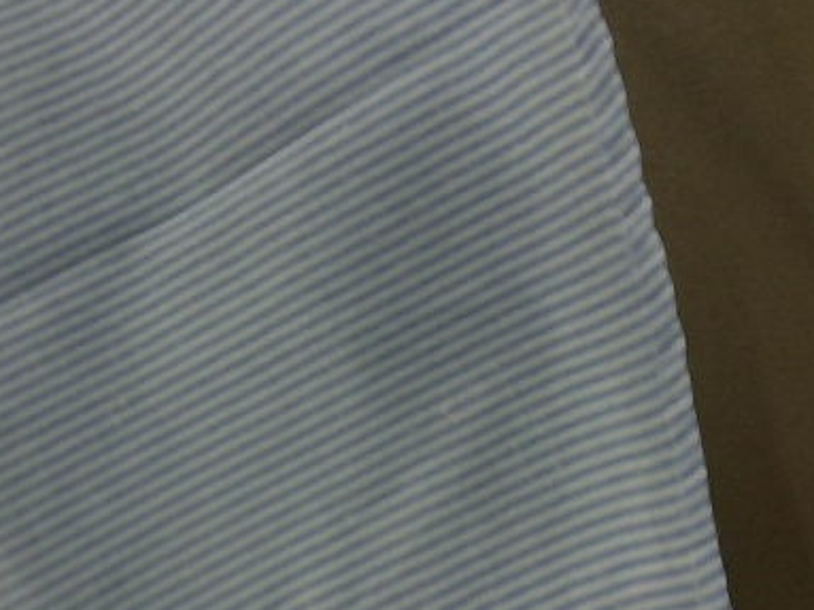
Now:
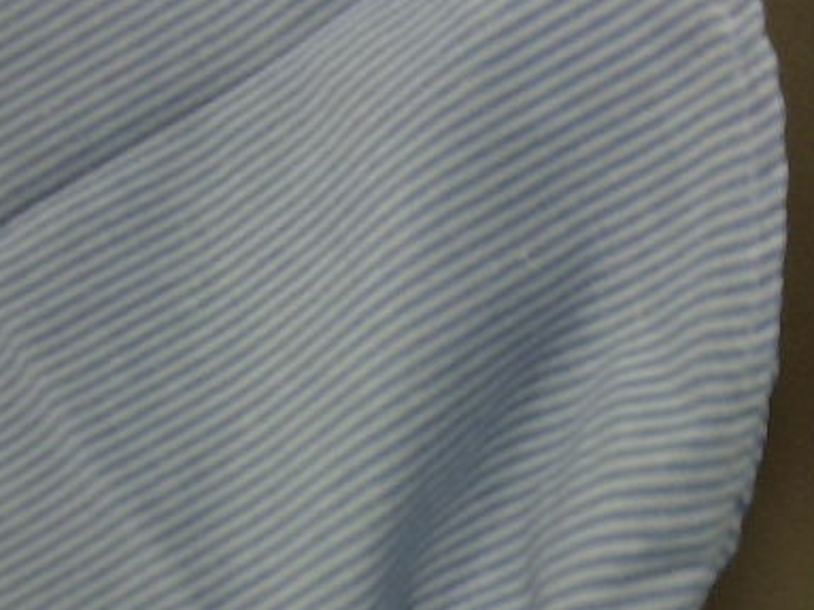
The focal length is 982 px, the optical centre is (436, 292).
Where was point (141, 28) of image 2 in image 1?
[79, 155]
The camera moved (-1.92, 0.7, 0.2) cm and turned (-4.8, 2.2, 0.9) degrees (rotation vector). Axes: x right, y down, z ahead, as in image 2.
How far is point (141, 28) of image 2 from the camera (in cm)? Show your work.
Match in image 1: (79, 155)
Lens distortion: small
Corrected for the turn = (79, 155) rotated by (4.8, -2.2, -0.9) degrees = (27, 73)
Shift in x = 27 − 141 = -114 px
Pixels from centre = 27 − 436 = -409 px
Depth = (focal length × move right − pixels from centre × move ahead) ÷ shift = (982 × (-1.92) − (-409) × 0.2) ÷ (-114) = (-1885.44 − (-81.8)) ÷ (-114) = -1803.64 ÷ (-114) = 15.8 cm
